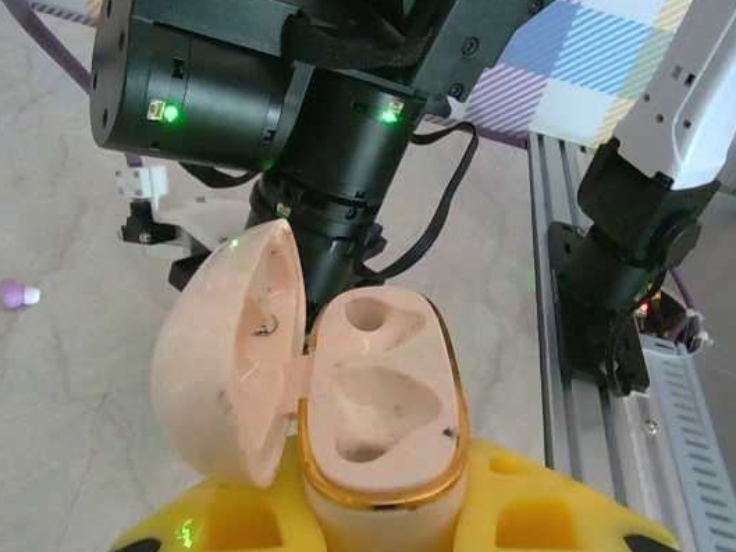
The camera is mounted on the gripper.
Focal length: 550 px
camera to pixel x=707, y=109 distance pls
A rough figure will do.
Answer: Roughly 33 cm.
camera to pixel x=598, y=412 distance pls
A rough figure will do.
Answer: Roughly 40 cm.
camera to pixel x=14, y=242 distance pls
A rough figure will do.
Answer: Roughly 41 cm.
